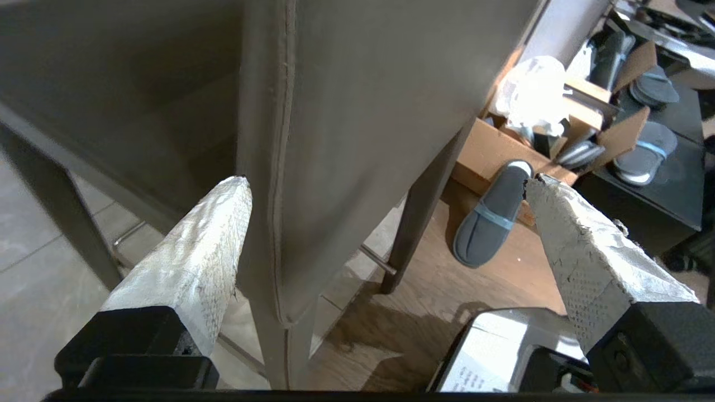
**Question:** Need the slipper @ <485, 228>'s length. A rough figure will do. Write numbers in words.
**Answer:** Two hundred eighty-nine millimetres

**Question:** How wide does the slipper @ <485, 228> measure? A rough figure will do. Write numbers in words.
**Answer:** Ninety-nine millimetres

